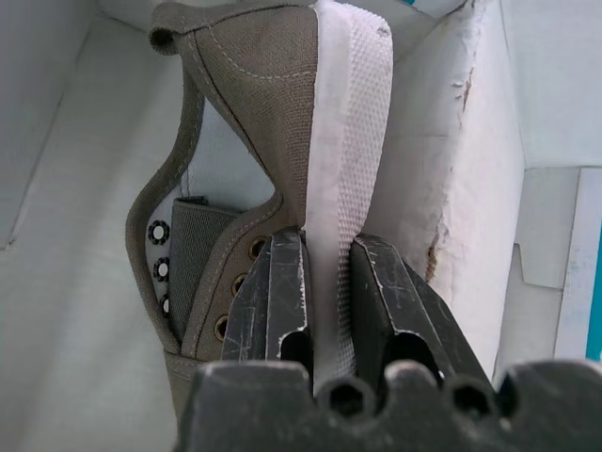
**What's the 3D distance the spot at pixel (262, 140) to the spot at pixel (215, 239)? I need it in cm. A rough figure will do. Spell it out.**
four centimetres

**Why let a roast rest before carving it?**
Resting lets the juices settle and thicken so less runs out when you slice it.

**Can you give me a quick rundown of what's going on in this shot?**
A black two-jaw gripper is clamped on a brown-grey canvas shoe with a white textured sole. The shoe is held sole-sideways over a whitish box-like container with scuffed, worn edges. Bits of teal show at the right and top edges.

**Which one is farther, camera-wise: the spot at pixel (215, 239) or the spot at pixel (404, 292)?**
the spot at pixel (215, 239)

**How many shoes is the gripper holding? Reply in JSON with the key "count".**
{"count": 1}

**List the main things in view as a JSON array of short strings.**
["canvas shoe", "black gripper", "white box-like container"]

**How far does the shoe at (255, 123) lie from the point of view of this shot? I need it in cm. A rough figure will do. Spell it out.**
ten centimetres

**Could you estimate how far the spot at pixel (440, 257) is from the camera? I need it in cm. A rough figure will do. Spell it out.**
ten centimetres

